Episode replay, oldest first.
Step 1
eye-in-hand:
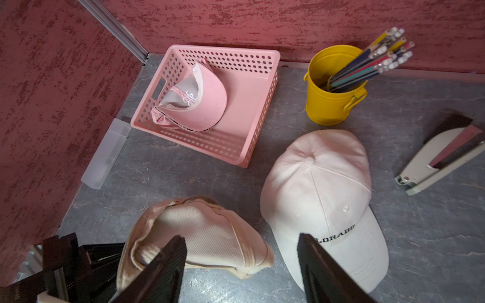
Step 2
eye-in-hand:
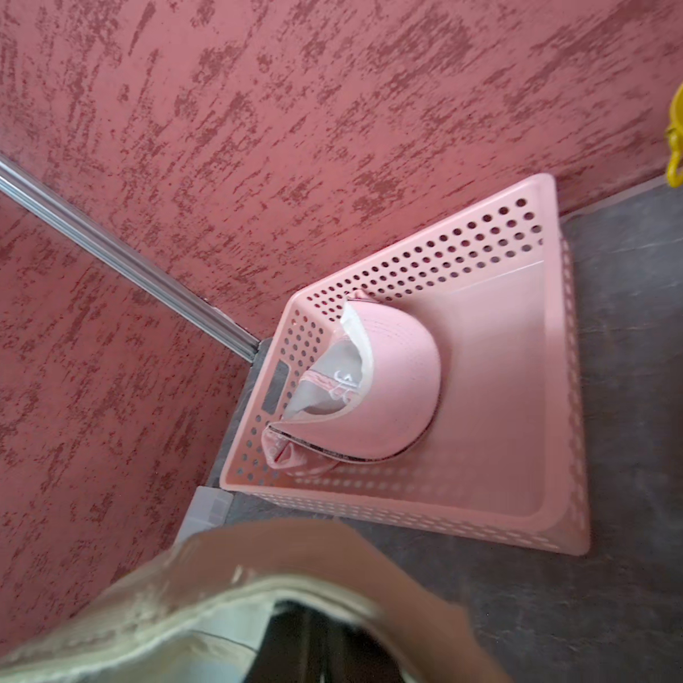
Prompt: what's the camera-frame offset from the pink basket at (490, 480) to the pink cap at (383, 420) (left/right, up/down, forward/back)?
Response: left 6.6cm / up 2.4cm / forward 8.7cm

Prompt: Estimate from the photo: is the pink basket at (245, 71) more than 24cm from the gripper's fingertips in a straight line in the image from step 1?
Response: yes

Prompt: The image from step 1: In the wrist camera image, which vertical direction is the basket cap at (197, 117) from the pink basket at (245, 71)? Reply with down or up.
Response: down

